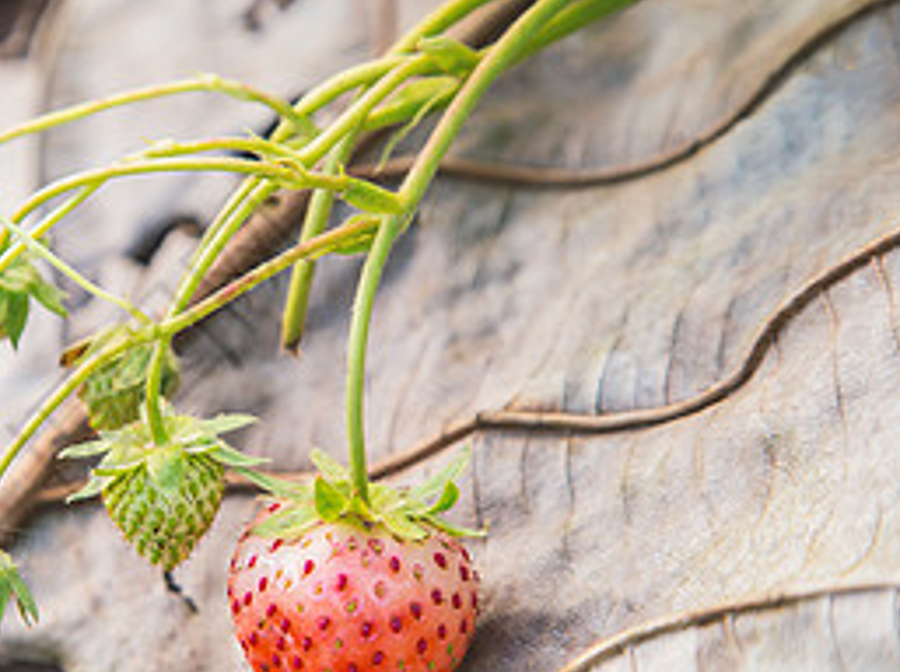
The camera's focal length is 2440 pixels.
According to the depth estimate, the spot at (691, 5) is 290 mm from the camera.
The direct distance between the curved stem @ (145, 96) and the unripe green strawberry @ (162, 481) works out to 41 mm.
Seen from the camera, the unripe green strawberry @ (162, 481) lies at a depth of 239 mm.
